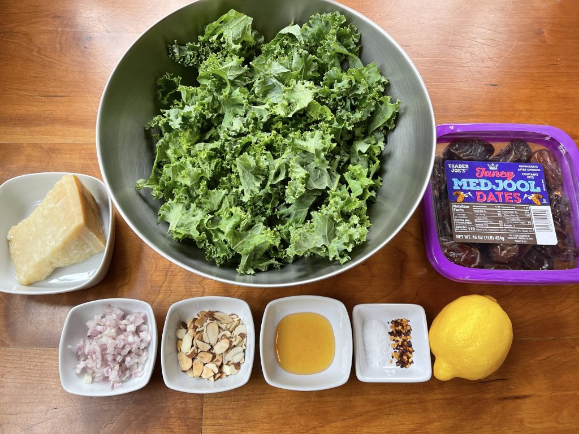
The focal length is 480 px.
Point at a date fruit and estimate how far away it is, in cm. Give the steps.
Location: (468, 150)
Opposite edges: (443, 151), (493, 149)
Size in the image = √((493 - 443)² + (151 - 149)²) = 50 px
Actual size ≈ 4.8 cm
Depth = focal length × actual size / size in the image = 480 × 4.8 / 50 = 46.1 cm
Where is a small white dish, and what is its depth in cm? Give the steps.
Location: (80, 331)
Opposite edges: (63, 387), (142, 300)
Size in the image = √((142 - 63)² + (387 - 300)²) = 118 px
Actual size ≈ 10.0 cm
Depth = focal length × actual size / size in the image = 480 × 10.0 / 118 = 40.7 cm
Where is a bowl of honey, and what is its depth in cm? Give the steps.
Location: (306, 343)
Opposite edges: (299, 295), (311, 389)
Size in the image = √((311 - 299)² + (389 - 295)²) = 95 px
Actual size ≈ 8.3 cm
Depth = focal length × actual size / size in the image = 480 × 8.3 / 95 = 41.9 cm
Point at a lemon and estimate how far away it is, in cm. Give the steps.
Location: (470, 338)
Opposite edges: (439, 379), (497, 303)
Size in the image = √((497 - 439)² + (379 - 303)²) = 96 px
Actual size ≈ 7.8 cm
Depth = focal length × actual size / size in the image = 480 × 7.8 / 96 = 39.0 cm
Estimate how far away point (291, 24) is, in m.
0.405
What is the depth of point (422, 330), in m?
0.416
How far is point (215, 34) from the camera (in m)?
0.395
